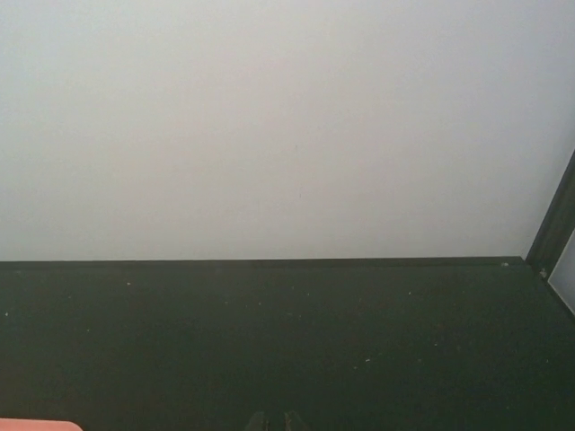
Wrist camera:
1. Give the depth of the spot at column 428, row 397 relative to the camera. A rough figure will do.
0.43 metres
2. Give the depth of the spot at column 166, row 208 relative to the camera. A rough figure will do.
0.59 metres
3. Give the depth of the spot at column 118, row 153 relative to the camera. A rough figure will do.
0.54 metres
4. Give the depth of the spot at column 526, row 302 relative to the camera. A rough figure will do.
0.55 metres
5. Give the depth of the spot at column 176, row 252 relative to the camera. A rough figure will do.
0.64 metres
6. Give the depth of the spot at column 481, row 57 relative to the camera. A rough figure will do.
0.48 metres
